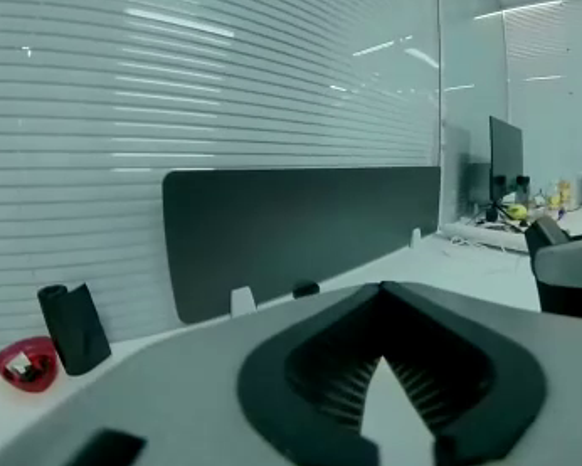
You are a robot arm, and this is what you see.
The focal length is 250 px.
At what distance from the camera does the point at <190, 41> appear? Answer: Close to 34.0 centimetres.
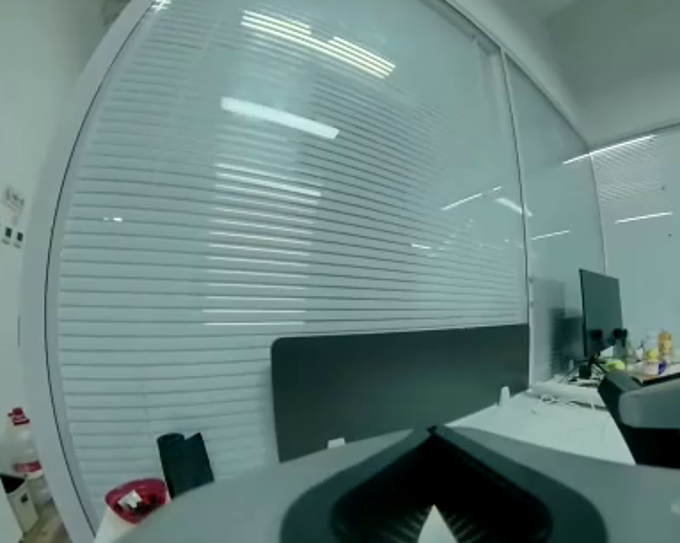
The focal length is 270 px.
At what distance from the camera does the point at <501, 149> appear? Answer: Close to 84.5 centimetres.
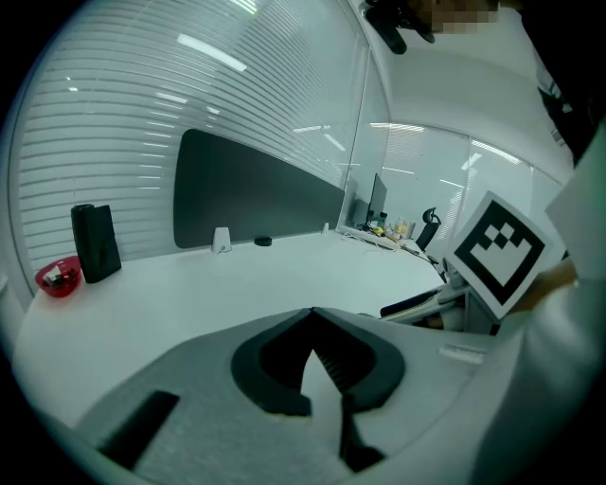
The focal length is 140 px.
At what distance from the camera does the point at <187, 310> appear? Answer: Close to 14.3 centimetres.
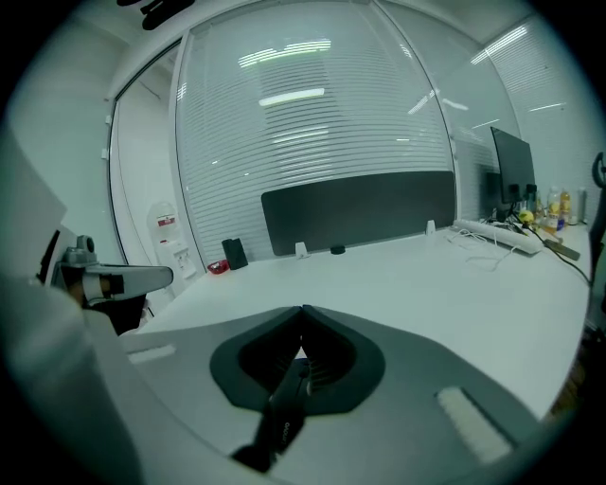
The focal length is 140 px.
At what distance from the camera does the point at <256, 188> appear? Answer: Close to 51.7 centimetres.
